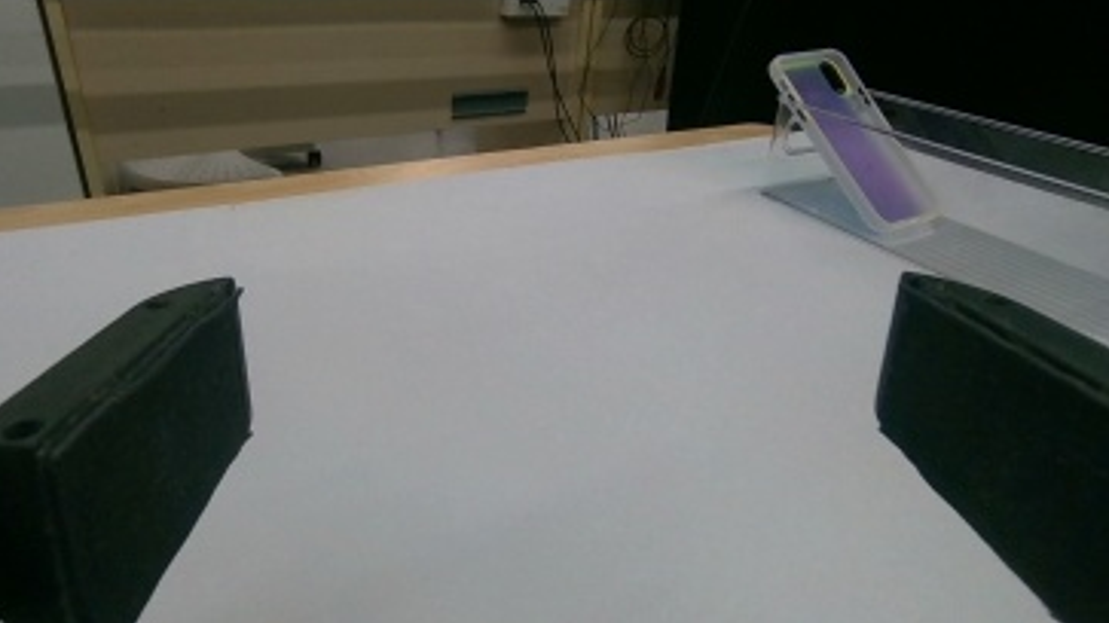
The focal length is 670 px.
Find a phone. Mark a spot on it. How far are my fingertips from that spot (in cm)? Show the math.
Where the fingertips would meet: at (549, 303), depth ≈ 11.4 cm
Phone: at (826, 99), depth ≈ 47.3 cm
Ahead = object depth − fingertip depth = 47.3 − 11.4 = 35.9 cm
Right of the fingertips ≈ 22.9 cm
Down from the fingertips ≈ -12.3 cm
Distance = √(ahead² + right² + down²) = √(35.9² + 22.9² + (-12.3)²) = 44.3 cm
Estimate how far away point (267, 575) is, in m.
0.192
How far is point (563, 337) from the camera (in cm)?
31.3
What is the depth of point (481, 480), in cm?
22.9
